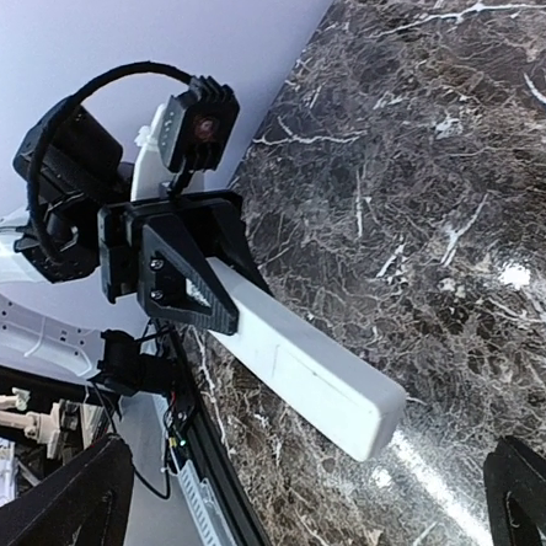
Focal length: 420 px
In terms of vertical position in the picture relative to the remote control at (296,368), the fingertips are further down.
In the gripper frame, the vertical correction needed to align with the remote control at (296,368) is 4 cm down.
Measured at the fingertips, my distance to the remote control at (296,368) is 9 cm.
